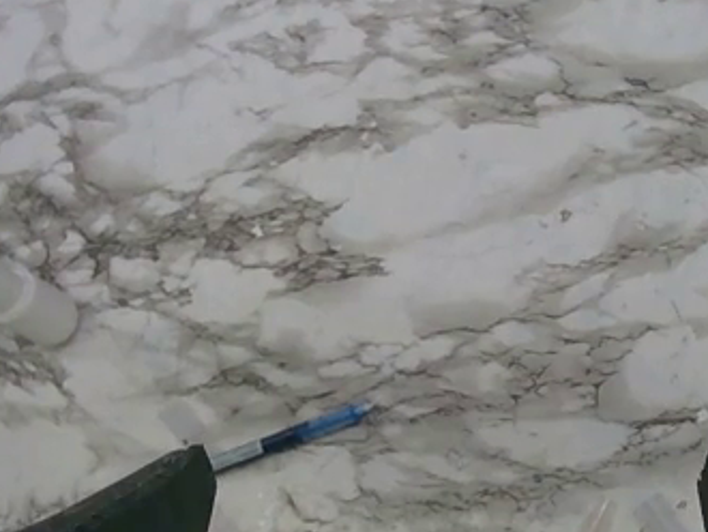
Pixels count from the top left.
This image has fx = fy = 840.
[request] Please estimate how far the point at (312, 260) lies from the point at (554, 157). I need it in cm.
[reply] 15.1
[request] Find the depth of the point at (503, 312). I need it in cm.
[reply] 44.2
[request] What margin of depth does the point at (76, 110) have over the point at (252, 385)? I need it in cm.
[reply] 15.1
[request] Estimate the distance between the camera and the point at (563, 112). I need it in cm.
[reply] 48.4
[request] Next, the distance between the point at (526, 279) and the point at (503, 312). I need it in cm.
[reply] 2.2
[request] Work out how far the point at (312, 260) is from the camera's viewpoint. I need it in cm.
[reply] 50.0
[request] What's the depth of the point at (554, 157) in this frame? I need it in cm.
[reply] 47.2
